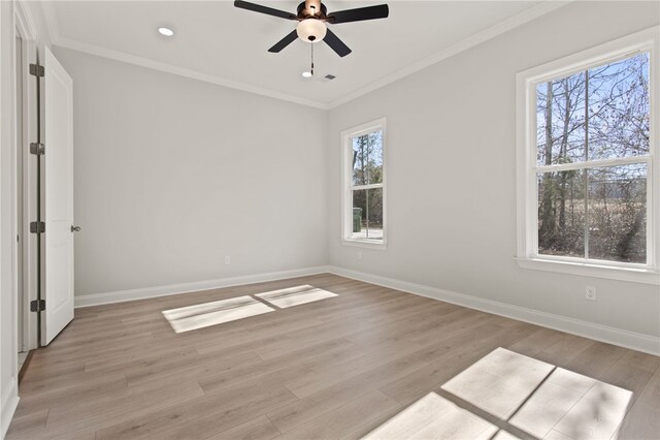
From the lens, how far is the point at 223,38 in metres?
3.67

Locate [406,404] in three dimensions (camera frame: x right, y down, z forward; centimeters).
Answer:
(44, 105, 187)

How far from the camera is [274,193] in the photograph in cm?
535

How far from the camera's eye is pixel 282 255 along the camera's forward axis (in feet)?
17.7

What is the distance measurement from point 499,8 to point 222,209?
4065mm

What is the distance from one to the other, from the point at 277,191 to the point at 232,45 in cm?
222

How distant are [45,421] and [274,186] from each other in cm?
400

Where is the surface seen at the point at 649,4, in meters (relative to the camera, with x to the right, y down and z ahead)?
(2.45, -1.65, 2.52)

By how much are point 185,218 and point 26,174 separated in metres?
2.00

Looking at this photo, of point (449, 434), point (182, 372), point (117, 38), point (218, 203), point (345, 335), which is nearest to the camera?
point (449, 434)

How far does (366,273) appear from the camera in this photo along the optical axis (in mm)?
5172

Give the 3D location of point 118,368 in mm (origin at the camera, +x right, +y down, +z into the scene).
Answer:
(-1512, 1056, 2342)

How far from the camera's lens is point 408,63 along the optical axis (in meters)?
4.29

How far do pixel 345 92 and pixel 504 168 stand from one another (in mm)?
2891

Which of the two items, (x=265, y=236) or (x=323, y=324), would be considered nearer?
(x=323, y=324)

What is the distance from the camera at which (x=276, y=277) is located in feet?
17.4

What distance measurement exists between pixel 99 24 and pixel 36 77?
1.07 meters

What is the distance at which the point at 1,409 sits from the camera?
1.62 metres

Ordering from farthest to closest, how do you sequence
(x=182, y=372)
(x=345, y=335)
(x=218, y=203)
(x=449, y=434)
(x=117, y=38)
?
(x=218, y=203), (x=117, y=38), (x=345, y=335), (x=182, y=372), (x=449, y=434)

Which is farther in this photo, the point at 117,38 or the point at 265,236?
the point at 265,236

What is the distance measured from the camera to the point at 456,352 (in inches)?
101

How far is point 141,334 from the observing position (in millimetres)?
2998

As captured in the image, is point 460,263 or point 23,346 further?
point 460,263
